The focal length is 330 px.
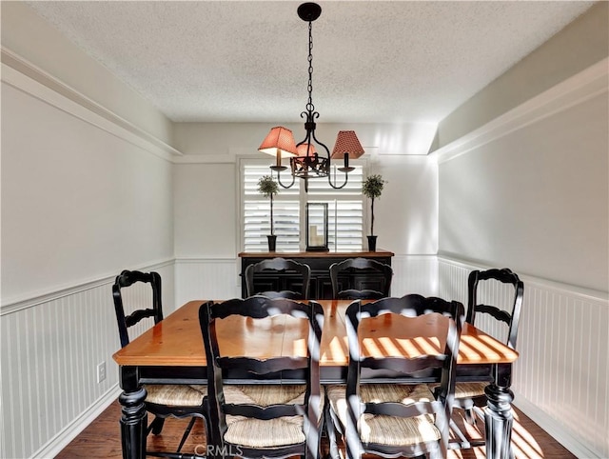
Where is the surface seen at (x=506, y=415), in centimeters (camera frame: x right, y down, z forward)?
(92, 84, 149)

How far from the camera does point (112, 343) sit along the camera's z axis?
2682 millimetres

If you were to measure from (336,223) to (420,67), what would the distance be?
1972mm

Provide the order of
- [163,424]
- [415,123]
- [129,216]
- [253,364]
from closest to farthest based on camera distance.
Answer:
[253,364], [163,424], [129,216], [415,123]

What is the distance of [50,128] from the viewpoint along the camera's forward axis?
2.06 metres

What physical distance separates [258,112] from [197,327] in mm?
2680

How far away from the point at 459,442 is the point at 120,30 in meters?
3.30

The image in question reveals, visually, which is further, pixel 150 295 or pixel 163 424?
pixel 150 295

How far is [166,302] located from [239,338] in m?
2.64

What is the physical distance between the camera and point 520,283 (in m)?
1.78

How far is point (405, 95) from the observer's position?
127 inches

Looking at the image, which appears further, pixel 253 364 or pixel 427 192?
pixel 427 192

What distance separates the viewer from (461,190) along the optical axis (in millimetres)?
3559

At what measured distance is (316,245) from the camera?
3609mm

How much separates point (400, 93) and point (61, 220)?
299 cm

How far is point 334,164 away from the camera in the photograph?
13.4ft

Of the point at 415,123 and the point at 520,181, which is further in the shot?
the point at 415,123

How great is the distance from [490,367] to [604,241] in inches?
42.0

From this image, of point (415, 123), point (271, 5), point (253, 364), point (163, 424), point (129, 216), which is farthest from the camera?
point (415, 123)

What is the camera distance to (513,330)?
1.80m

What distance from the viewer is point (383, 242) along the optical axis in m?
4.20

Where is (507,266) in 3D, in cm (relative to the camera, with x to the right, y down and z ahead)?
(169, 30, 273)

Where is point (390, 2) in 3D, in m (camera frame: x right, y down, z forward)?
(0.49, -1.28, 1.85)
